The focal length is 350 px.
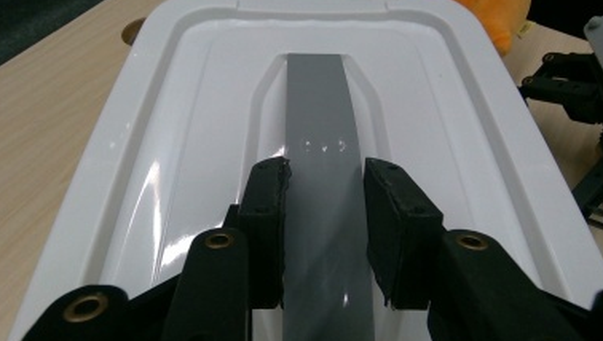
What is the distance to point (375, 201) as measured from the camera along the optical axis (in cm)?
9.5

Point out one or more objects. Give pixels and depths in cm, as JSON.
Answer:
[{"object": "white lid", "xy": [197, 99], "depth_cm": 19.4}, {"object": "flat grey handle", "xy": [319, 139], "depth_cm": 13.2}]

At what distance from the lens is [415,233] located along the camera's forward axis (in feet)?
0.249

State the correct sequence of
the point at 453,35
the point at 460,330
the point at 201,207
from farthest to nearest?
1. the point at 453,35
2. the point at 201,207
3. the point at 460,330

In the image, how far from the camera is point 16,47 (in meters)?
1.289

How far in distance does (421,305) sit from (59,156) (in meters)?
0.320

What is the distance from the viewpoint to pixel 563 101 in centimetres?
25.2

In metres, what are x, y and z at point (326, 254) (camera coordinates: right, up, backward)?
(0.007, -0.024, -0.097)

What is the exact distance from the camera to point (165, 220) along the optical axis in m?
0.152

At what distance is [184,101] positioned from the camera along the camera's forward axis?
19.3 cm

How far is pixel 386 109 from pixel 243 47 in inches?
3.82

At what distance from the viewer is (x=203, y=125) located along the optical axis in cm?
18.5

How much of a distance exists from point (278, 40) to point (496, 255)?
18.8 cm

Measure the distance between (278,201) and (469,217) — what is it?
0.366 ft

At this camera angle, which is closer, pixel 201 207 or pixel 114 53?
pixel 201 207

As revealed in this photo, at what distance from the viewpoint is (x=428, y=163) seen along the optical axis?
6.88 inches

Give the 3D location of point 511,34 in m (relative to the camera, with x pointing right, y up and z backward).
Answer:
(0.178, 0.116, -0.295)

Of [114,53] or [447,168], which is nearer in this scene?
[447,168]
